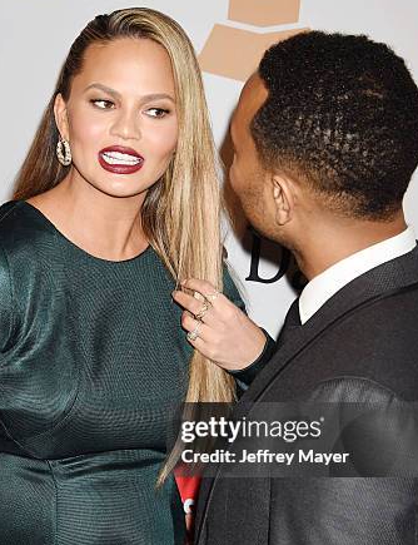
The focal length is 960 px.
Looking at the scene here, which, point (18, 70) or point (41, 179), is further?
point (18, 70)

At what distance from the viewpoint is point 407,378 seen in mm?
1092

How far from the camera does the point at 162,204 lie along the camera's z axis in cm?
181

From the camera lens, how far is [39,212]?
62.9 inches

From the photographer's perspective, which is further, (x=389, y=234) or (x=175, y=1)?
(x=175, y=1)

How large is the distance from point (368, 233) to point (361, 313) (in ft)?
0.44

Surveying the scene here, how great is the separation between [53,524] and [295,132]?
28.6 inches

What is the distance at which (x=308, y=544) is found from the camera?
3.45 ft

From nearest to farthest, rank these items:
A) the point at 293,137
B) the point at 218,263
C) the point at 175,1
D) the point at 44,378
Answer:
the point at 293,137 → the point at 44,378 → the point at 218,263 → the point at 175,1

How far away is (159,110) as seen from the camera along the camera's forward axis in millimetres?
1621

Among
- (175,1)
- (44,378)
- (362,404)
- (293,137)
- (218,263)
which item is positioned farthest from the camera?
(175,1)

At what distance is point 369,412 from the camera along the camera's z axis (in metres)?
1.07

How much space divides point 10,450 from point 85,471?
125mm

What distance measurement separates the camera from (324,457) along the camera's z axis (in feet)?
3.55

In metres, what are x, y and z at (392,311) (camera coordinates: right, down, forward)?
(0.22, 0.05, 1.17)

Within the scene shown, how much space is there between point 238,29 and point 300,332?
3.54 ft

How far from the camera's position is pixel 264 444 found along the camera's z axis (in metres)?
1.21

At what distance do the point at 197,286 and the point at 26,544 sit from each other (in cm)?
54

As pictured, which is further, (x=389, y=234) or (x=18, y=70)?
(x=18, y=70)

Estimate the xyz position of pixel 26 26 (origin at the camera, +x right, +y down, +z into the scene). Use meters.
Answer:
(-0.41, -0.55, 2.16)

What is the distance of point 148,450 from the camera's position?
63.7 inches

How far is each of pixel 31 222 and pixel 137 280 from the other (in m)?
0.22

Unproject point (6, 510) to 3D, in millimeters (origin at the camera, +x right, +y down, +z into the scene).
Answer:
(-320, 377, 1505)
